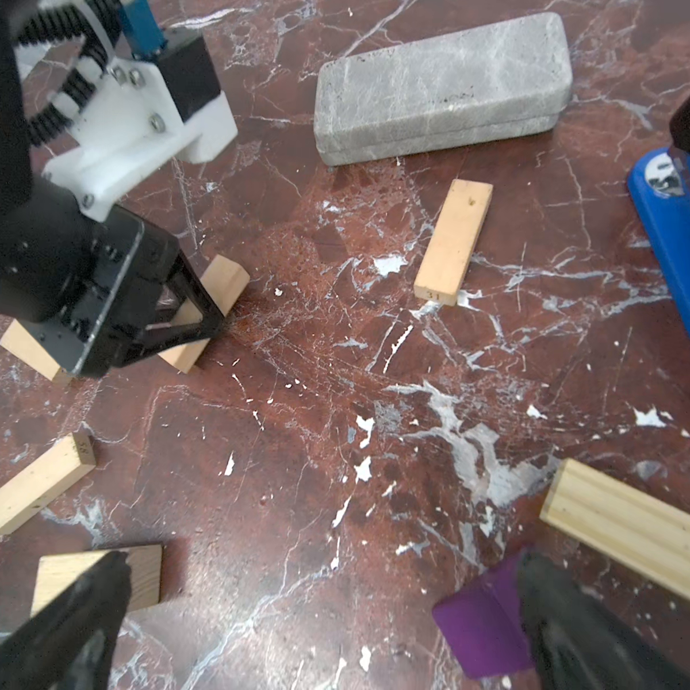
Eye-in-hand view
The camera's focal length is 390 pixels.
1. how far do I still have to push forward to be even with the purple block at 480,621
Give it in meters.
approximately 0.036 m
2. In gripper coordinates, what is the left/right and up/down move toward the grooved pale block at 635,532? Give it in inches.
right 5.4 in, down 2.1 in
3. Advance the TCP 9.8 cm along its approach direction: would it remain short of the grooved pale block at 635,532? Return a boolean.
false
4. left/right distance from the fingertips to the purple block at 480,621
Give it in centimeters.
right 7.0 cm
